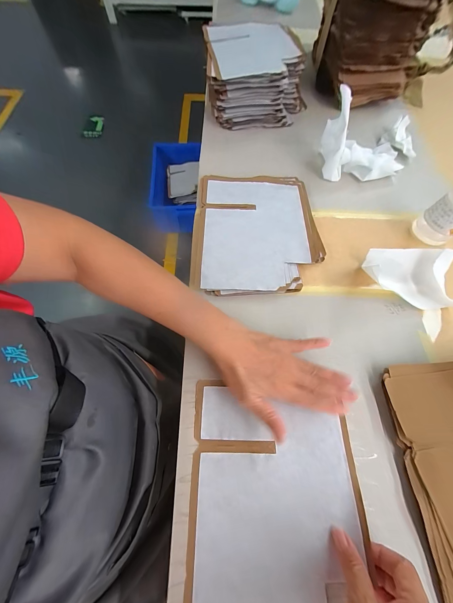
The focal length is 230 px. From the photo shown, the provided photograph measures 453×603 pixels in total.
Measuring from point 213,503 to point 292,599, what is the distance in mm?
111

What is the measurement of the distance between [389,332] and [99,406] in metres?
0.413

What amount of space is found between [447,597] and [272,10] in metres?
1.415

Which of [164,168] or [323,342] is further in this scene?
[164,168]

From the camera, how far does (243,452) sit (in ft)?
0.926

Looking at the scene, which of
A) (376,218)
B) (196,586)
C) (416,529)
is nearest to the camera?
(196,586)

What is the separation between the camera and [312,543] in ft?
0.816

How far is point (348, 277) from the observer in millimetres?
393

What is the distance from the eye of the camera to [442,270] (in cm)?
37.0

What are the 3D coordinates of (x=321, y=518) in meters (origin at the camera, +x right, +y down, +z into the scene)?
(0.106, 0.241, 0.258)

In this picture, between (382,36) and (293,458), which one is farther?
(382,36)

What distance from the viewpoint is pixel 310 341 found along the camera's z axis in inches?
12.51

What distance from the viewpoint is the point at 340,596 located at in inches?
9.17

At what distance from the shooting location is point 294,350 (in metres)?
0.315

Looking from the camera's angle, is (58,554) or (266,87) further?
(266,87)

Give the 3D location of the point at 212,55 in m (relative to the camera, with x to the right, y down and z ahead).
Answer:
(-0.030, -0.516, 0.487)

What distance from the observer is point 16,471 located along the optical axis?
0.158m

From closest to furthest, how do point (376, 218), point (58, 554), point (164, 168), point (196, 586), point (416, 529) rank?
point (58, 554) < point (196, 586) < point (416, 529) < point (376, 218) < point (164, 168)

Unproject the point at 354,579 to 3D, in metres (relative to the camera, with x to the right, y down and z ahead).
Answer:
(0.118, 0.257, 0.214)

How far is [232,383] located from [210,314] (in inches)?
3.43

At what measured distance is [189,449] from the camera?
28.0cm

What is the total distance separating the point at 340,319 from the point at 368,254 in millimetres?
124

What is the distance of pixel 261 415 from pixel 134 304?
19.6cm
